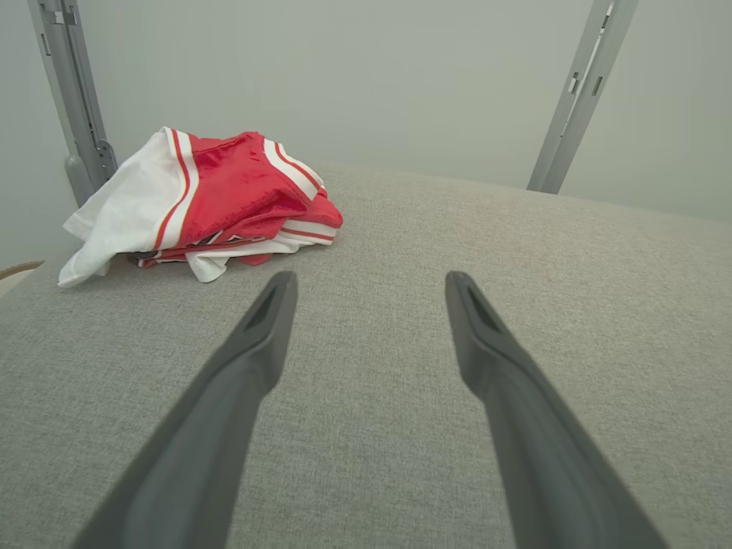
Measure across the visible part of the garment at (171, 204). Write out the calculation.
True size ≈ 20.0 cm
Edges: (80, 208), (328, 199)
Size in the image = √((328 - 80)² + (208 - 199)²) = 248 px
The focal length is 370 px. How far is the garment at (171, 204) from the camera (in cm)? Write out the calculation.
Depth = focal length · true size / size in the image = 370 · 20.0 / 248 = 29.8 cm
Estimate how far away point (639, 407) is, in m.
0.226
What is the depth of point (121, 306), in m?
0.256
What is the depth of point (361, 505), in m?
0.180
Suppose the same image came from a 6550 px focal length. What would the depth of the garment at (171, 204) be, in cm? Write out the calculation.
Depth = focal length · true size / size in the image = 6550 · 20.0 / 248 = 528.2 cm
